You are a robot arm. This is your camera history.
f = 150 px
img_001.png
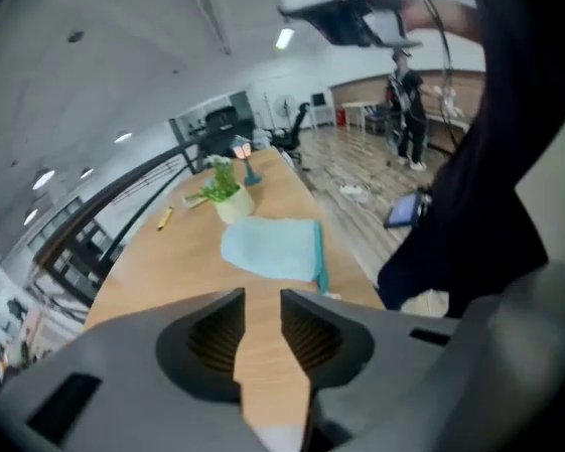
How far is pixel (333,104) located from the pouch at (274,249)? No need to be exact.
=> Somewhere around 6.2 meters.
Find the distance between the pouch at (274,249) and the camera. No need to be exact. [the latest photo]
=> Around 0.3 meters.
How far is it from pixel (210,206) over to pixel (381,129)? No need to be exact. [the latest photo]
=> Estimated: 4.3 meters.
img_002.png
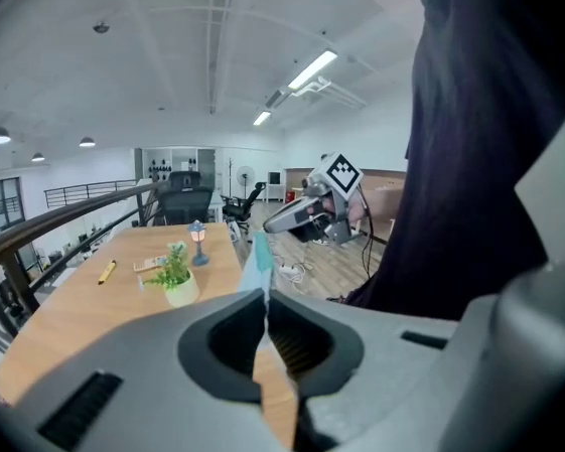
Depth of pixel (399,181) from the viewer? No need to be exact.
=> It's 2.4 meters away.
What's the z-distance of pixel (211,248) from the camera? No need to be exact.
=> It's about 0.7 meters away.
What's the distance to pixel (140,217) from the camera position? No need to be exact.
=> I'd estimate 1.2 meters.
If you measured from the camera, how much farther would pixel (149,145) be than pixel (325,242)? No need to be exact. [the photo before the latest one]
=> Around 3.7 meters deeper.
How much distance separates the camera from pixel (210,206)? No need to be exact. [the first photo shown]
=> 0.5 meters.
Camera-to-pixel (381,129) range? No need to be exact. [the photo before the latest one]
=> Its depth is about 3.0 meters.
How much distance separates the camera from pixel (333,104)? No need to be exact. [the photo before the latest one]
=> 4.3 meters from the camera.
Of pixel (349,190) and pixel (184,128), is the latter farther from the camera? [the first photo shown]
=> Yes.
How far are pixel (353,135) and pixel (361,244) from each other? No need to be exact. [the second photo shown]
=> It's about 2.4 meters.
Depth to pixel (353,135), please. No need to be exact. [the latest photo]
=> Maybe 3.0 meters.
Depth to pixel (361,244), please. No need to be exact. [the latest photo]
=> About 2.9 meters.
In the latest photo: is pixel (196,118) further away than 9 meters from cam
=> No.
